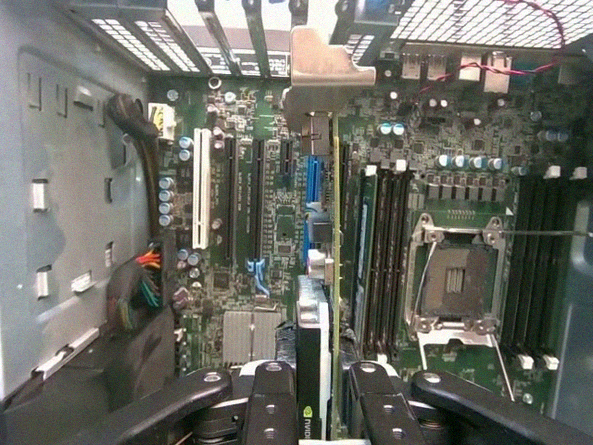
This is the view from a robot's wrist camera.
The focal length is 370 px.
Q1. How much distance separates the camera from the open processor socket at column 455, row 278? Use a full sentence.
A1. The open processor socket at column 455, row 278 has a depth from the camera of 11.3 in.

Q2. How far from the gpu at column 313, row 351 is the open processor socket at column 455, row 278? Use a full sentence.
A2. The distance separating the open processor socket at column 455, row 278 and the gpu at column 313, row 351 is roughly 8.1 in.

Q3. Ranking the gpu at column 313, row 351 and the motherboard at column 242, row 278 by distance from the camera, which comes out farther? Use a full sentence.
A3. Checking the gpu at column 313, row 351 against the motherboard at column 242, row 278, the farther from the camera turns out to be the motherboard.

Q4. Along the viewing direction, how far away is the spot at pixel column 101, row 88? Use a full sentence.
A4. The depth of the spot at pixel column 101, row 88 is 7.9 in.

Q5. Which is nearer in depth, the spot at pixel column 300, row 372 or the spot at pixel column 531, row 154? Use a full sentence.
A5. The nearer to the camera, of the spot at pixel column 300, row 372 and the spot at pixel column 531, row 154, is the spot at pixel column 300, row 372.

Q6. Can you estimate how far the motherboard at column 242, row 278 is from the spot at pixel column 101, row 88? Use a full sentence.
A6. A straight line from the spot at pixel column 101, row 88 to the motherboard at column 242, row 278 would be 6.2 in long.

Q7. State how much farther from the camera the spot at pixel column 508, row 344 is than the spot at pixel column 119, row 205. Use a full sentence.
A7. Relative to the spot at pixel column 119, row 205, the spot at pixel column 508, row 344 is further back by 2.4 in.

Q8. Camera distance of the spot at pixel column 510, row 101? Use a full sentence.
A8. The camera is separated from the spot at pixel column 510, row 101 by 10.6 in.

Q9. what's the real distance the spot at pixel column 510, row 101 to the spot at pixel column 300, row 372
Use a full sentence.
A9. From the spot at pixel column 510, row 101 to the spot at pixel column 300, row 372 it is 10.3 in.

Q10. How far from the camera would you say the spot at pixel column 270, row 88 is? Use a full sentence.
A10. The spot at pixel column 270, row 88 sits 10.5 in from the camera.

